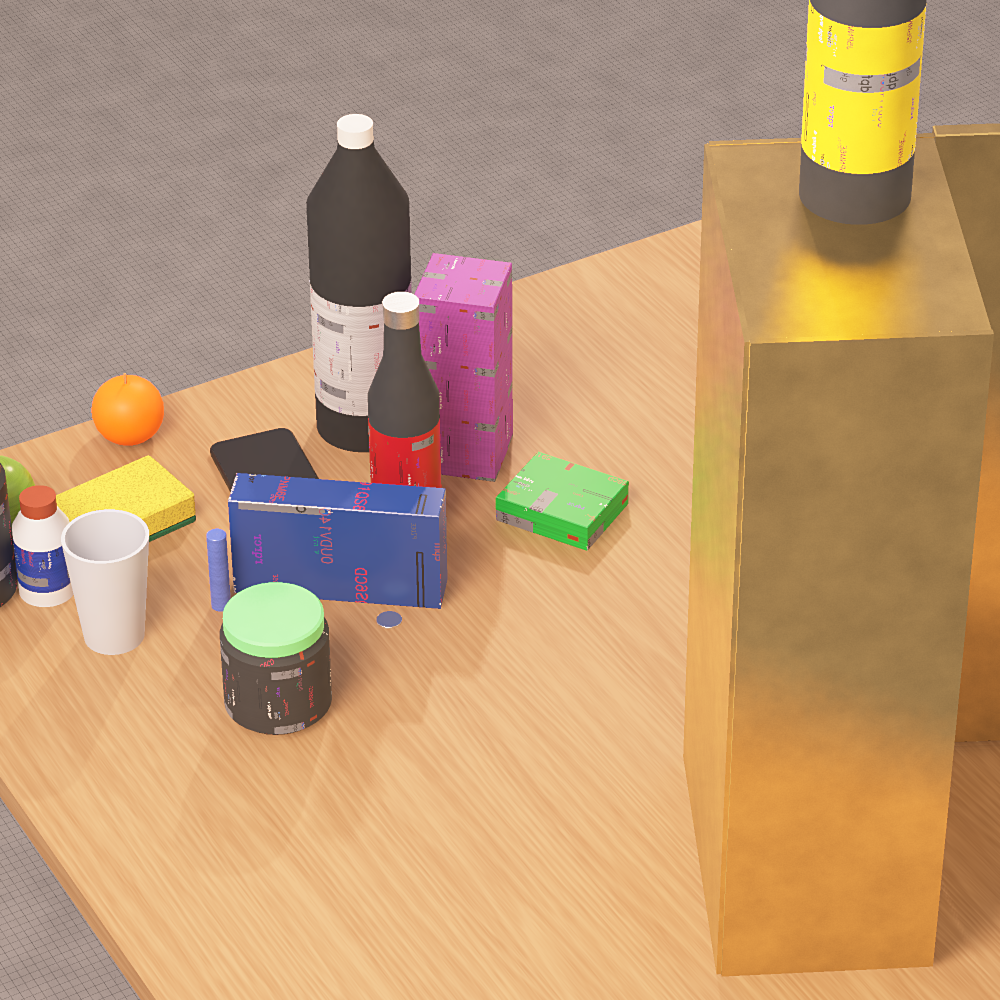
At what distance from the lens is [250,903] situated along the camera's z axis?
2.65 meters

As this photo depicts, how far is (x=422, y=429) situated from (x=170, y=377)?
1785 mm

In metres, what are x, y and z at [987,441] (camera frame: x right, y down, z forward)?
(0.361, -0.043, 2.608)

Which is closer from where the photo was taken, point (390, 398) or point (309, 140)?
point (390, 398)

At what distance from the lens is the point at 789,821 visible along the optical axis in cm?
249.7

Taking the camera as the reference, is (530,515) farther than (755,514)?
Yes

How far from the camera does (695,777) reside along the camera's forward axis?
8.812 feet

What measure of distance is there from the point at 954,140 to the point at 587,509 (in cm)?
65.0

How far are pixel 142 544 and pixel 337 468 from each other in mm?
299

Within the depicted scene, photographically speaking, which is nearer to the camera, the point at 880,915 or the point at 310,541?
the point at 880,915

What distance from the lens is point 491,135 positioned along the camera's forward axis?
5150 millimetres

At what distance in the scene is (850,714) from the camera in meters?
2.44

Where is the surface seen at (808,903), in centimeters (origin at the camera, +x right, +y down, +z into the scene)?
(22.3, 29.2, 254.7)

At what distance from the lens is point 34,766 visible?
277.5cm

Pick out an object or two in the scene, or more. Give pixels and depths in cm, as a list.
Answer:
- box (469,360): 299.4 cm

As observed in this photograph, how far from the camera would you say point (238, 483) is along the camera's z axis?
9.532 feet

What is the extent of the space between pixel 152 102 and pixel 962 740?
2713 millimetres

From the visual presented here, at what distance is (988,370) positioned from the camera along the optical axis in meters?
2.27
